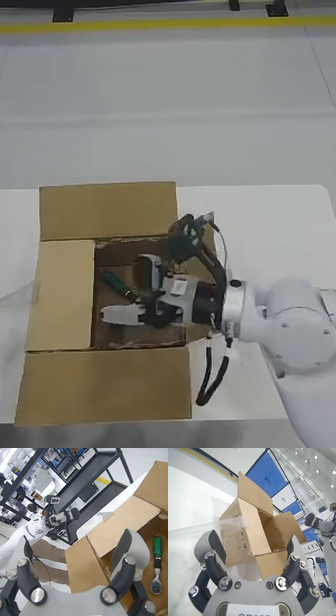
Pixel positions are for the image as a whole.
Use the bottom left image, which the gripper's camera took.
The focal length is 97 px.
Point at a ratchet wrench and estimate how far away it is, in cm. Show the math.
Pixel: (157, 564)
Endpoints: (156, 535), (156, 594)
Size in pixels = 594 - 535 = 59 px
Physical size ≈ 19.3 cm
Distance = focal length × physical size / size in pixels = 97 × 19.3 / 59 = 31.7 cm
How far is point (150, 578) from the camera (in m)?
0.310
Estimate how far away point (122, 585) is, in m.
0.062
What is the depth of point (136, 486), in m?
0.544
